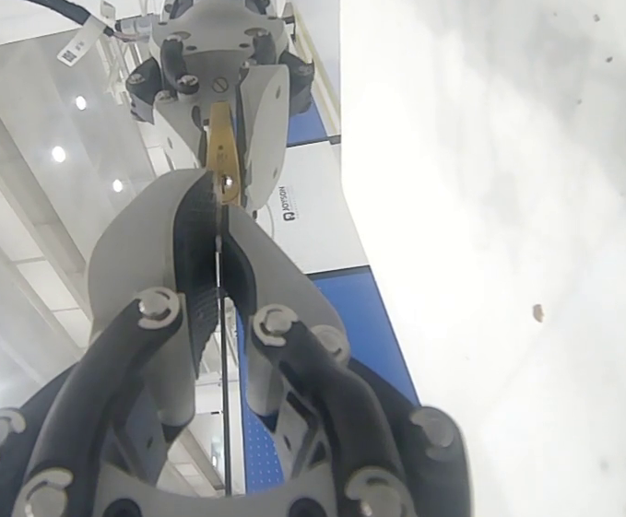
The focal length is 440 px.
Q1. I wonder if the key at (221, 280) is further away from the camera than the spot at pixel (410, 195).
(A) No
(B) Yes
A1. (A)

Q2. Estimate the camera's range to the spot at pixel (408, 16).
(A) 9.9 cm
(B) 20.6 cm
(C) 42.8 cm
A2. (C)

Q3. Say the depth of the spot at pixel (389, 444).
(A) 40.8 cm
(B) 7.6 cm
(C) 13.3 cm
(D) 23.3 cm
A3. (B)

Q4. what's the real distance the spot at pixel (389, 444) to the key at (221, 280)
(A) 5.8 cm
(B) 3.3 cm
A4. (A)

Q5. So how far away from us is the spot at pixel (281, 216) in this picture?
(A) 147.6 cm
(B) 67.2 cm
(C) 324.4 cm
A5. (C)

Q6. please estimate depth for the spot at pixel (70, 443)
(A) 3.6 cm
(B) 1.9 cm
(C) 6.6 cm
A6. (C)

